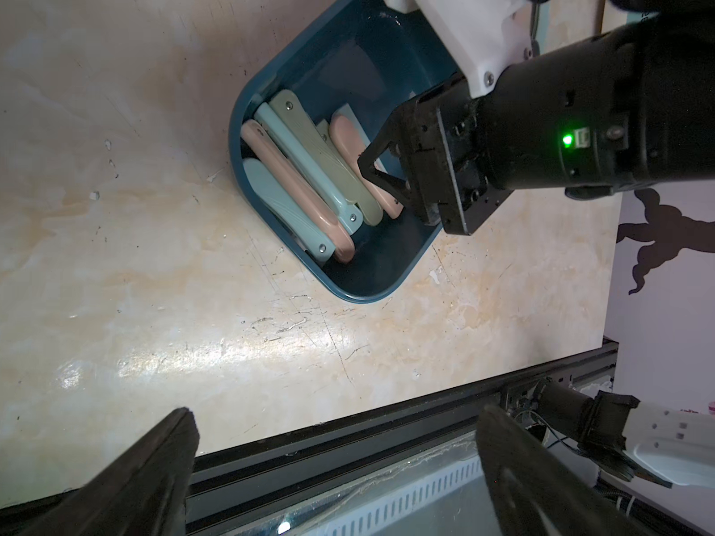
Point (x=491, y=455) vs point (x=199, y=124): is the first one nearer the camera? Answer in JSON.
Answer: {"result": true}
Compare point (x=275, y=171) with point (x=627, y=365): which one is closer to the camera? Answer in JSON.
Answer: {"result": "point (x=275, y=171)"}
Estimate the distance from the camera to point (x=26, y=363). (Unit: cm) Round it. Answer in JSON.
Answer: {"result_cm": 16}
Which one is less deep in the scene, point (x=200, y=199) or point (x=588, y=222)? Answer in JSON.
Answer: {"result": "point (x=200, y=199)"}
What's the as-the-crow-flies distance from point (x=491, y=455) to point (x=275, y=171) in cm? Round it. Answer in JSON.
Answer: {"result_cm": 19}
